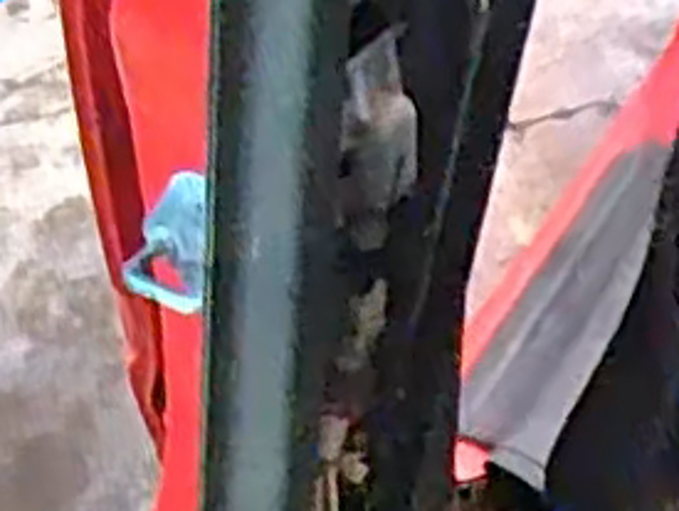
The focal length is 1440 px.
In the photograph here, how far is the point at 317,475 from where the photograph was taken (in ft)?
1.838

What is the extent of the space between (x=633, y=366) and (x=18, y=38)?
1.029 meters

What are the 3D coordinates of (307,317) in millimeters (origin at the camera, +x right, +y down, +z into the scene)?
(-12, 22, 532)

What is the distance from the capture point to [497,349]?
0.917 meters

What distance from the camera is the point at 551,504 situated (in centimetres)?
80.6

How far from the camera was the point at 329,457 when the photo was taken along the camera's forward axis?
0.561m

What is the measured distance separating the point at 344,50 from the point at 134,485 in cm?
75.9

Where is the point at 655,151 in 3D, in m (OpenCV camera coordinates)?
(0.224, -0.074, 1.014)

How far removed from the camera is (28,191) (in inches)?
55.78

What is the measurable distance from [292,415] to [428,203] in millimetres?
96

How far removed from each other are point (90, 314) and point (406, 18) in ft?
2.845

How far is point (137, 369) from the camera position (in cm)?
70.3

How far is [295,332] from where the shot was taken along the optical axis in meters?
0.532

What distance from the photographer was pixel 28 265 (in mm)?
1343

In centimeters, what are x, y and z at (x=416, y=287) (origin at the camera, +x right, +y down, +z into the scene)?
(2.9, 1.2, 54.9)

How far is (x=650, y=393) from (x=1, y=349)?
2.205 feet

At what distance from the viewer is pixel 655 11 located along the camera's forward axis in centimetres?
153.8
